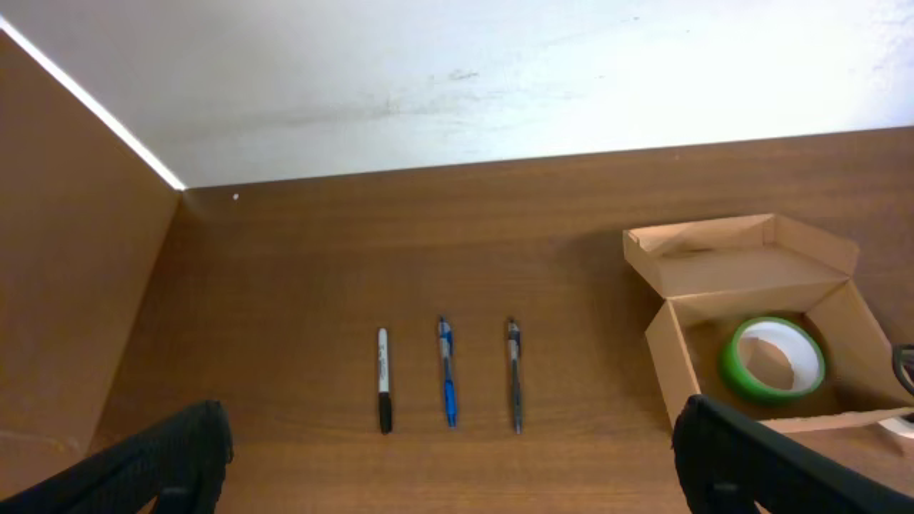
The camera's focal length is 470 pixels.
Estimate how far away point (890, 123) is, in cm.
68.5
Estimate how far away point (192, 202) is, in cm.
79.7
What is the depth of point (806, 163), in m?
0.679
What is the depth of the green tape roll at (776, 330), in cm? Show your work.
Physical span: about 9.9 cm
Opposite edges: (750, 400), (797, 326)
Span in the image = sqrt((797 - 750)^2 + (400 - 326)^2) = 88 px
Distance = focal length * physical span / span in the image = 470 * 9.9 / 88 = 52.9 cm
